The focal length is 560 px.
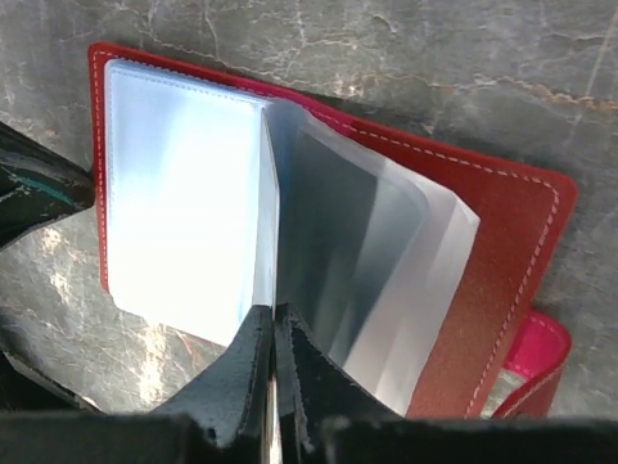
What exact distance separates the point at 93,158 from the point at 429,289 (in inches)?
5.54

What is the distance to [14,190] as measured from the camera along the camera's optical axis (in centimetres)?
18.0

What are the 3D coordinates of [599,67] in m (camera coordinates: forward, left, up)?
(0.129, -0.065, 0.037)

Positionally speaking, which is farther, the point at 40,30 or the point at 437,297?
the point at 40,30

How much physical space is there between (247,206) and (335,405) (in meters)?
0.103

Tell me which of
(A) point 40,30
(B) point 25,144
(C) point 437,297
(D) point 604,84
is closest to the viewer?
(D) point 604,84

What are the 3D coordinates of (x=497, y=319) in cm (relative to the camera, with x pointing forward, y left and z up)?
(15.8, -5.3, -2.5)

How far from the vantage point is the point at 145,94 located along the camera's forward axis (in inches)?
6.87

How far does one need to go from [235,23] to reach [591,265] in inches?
4.70

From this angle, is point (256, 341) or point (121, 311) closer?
point (256, 341)

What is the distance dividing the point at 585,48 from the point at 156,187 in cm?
12.9

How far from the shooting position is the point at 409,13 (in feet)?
0.471

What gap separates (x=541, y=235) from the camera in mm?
145

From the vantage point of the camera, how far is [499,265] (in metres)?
0.152

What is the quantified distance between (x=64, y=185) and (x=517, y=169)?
0.149 meters

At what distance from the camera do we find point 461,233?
149mm

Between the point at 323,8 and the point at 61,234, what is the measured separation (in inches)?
6.18

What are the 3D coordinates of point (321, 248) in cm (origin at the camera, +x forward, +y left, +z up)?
(15.0, -0.3, -0.5)

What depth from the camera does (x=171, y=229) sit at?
189 millimetres

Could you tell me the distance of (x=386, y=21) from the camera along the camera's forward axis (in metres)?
0.147

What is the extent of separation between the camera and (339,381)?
3.61 inches

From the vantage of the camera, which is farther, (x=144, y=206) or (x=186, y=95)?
(x=144, y=206)

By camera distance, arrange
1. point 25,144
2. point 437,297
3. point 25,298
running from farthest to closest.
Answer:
point 25,298 > point 25,144 > point 437,297
